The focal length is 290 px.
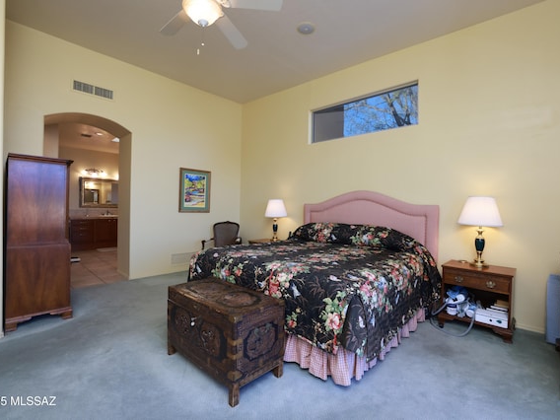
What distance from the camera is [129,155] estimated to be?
4.55 m

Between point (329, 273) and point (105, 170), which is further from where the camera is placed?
point (105, 170)

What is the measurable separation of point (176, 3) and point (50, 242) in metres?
2.79

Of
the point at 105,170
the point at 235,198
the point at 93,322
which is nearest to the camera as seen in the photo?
the point at 93,322

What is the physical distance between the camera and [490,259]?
298cm

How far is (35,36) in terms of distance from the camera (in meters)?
3.62

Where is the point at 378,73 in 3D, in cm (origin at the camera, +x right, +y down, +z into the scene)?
(136, -189, 392)

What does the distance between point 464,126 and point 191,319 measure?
343 cm

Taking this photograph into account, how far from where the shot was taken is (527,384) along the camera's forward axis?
1.94 m

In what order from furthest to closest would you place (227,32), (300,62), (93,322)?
1. (300,62)
2. (93,322)
3. (227,32)

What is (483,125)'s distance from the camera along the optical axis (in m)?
3.06

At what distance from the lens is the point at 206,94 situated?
5376mm

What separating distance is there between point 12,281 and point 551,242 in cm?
514

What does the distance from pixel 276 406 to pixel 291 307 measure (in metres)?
0.61

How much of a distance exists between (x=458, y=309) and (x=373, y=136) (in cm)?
238

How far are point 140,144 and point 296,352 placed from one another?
157 inches

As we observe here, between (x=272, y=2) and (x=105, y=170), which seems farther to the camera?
(x=105, y=170)

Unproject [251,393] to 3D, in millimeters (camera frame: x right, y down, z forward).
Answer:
(-179, 1185, 1845)

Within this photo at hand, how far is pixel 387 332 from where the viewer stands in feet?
7.15

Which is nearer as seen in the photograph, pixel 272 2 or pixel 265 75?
pixel 272 2

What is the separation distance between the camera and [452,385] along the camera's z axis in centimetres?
193

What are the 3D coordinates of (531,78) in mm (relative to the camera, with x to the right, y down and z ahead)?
(2520, -1315, 2788)

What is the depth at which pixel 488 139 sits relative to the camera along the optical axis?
3.03 m
